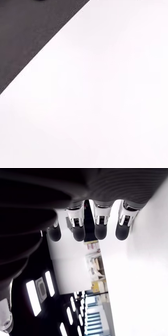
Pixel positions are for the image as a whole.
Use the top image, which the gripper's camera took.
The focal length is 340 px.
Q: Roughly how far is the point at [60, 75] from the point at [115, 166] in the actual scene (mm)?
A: My estimate is 202 mm.
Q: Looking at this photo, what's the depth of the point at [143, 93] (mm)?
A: It's about 328 mm away.
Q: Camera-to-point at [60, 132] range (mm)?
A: Close to 356 mm.
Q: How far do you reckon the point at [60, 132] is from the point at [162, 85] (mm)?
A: Estimated: 117 mm.
